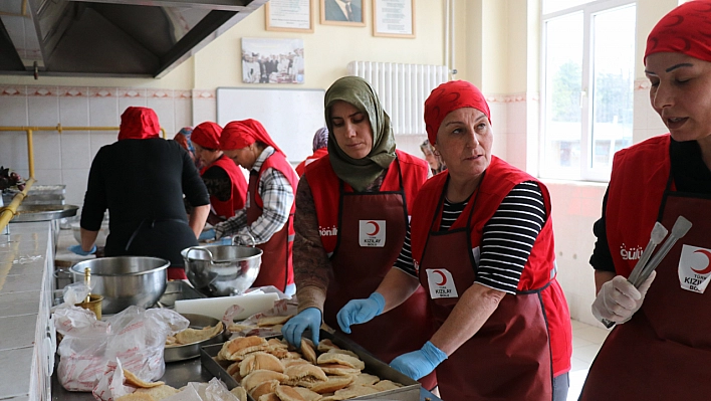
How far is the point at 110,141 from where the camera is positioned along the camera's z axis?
17.9 ft

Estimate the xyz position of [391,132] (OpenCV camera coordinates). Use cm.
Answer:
(13, -24, 220)

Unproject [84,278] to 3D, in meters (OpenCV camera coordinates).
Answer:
(-0.84, 0.24, 1.93)

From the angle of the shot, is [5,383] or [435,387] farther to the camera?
[435,387]

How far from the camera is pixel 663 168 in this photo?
1421 mm

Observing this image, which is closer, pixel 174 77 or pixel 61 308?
pixel 61 308

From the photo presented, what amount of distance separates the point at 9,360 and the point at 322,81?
17.4 feet

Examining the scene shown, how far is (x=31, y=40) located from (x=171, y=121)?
297 centimetres

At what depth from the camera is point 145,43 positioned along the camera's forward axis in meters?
4.09

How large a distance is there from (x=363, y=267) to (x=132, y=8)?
189 cm

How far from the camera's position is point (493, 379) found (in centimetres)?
175

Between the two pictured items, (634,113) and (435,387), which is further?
(634,113)

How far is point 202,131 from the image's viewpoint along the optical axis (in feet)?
14.6

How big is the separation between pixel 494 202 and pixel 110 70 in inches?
151

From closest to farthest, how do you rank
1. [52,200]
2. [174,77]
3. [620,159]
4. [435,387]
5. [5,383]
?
[5,383], [620,159], [435,387], [52,200], [174,77]

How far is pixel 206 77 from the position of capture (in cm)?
565

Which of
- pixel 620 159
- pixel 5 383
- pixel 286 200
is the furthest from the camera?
pixel 286 200

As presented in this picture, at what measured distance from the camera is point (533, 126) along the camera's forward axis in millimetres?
6332

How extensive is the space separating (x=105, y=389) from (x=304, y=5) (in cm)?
506

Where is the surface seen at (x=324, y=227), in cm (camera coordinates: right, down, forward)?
(-11, 9, 216)

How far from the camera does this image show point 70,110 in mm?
5309

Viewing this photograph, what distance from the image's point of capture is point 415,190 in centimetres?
219

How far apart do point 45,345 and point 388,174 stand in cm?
122
